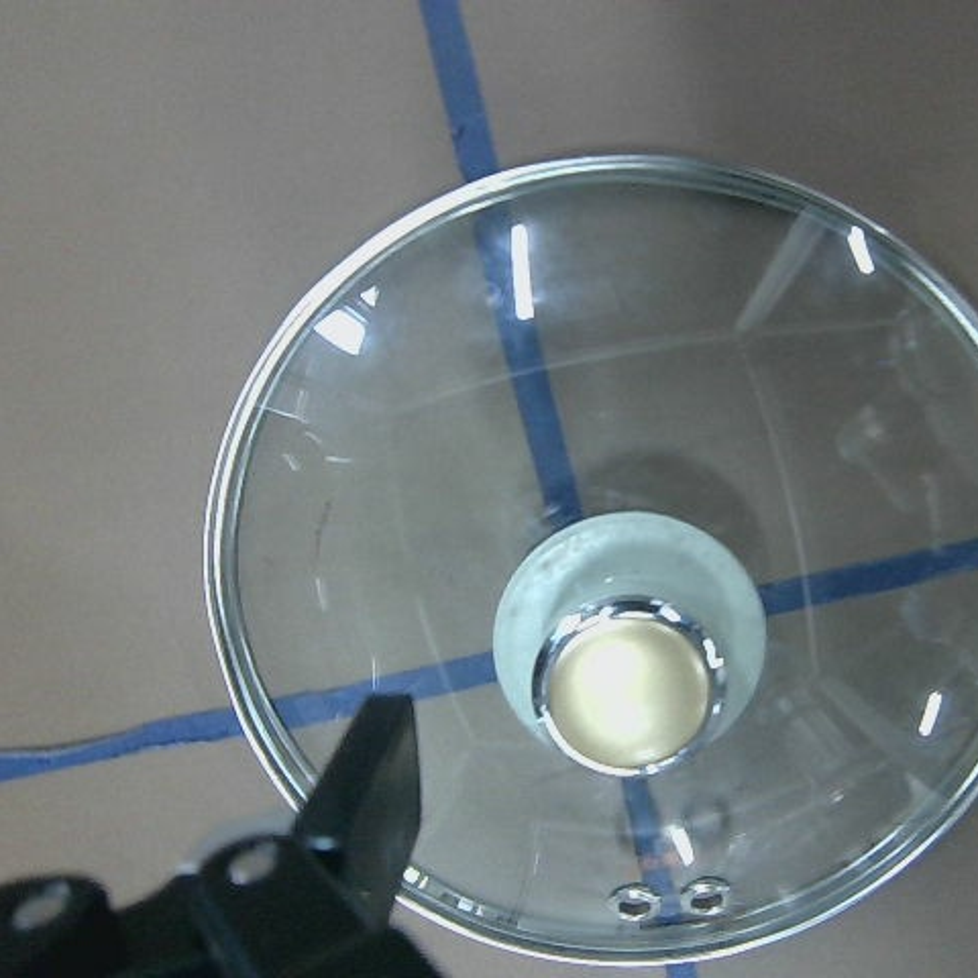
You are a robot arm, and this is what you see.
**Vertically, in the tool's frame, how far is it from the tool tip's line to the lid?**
0.9 inches up

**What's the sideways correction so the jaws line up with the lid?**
0.6 inches left

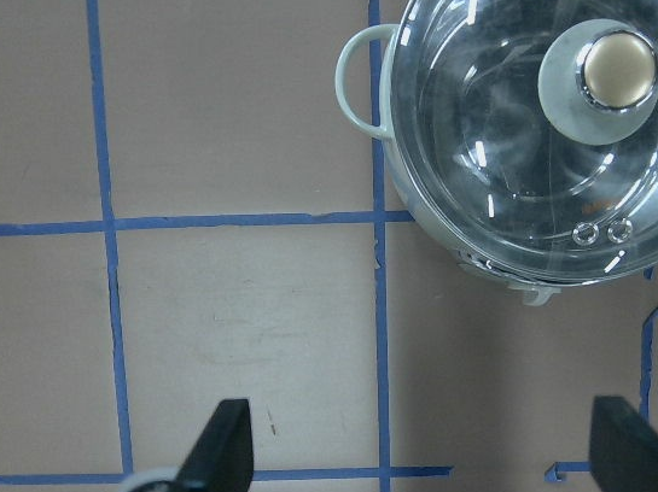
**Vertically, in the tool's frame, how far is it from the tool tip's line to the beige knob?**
4.7 inches up

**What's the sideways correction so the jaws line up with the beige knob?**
4.3 inches right

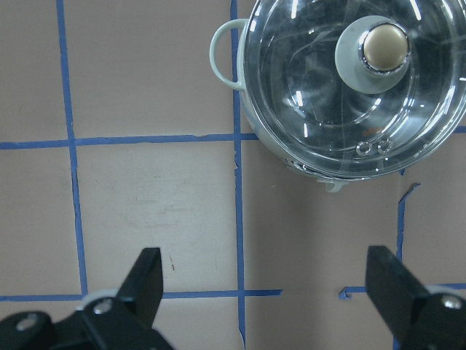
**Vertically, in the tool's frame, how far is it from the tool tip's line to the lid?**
3.4 inches up

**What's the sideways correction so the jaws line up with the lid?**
3.6 inches right

